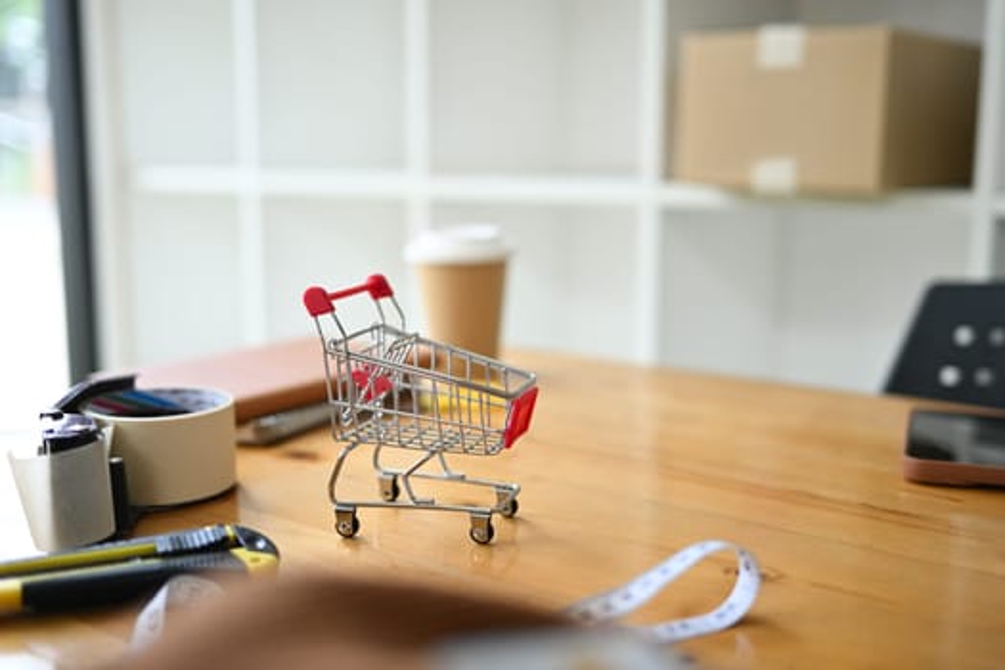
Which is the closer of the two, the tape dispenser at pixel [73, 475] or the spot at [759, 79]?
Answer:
The tape dispenser at pixel [73, 475], by the look of it.
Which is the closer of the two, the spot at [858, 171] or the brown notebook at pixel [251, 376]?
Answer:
The brown notebook at pixel [251, 376], by the look of it.
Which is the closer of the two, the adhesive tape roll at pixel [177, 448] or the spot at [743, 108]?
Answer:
The adhesive tape roll at pixel [177, 448], by the look of it.
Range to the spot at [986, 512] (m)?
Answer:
Its depth is about 0.936 m.
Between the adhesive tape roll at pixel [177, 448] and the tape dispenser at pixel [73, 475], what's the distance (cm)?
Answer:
roughly 8.7 cm
